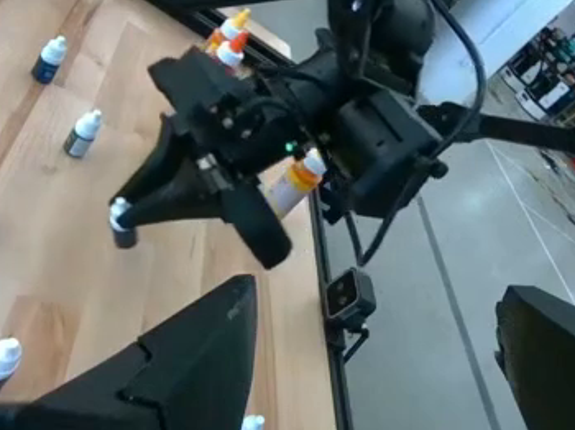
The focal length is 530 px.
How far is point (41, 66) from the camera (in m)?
0.47
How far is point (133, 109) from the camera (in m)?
0.53
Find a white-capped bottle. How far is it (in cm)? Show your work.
Pixel: (87, 127)
Edges: (70, 155), (97, 110)
Size in pixels = sqrt((97 - 70)^2 + (155 - 110)^2) = 52 px
Real size ≈ 4.4 cm
Depth = focal length * real size / size in pixels = 530 * 4.4 / 52 = 44.8 cm
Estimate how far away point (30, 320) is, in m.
0.33
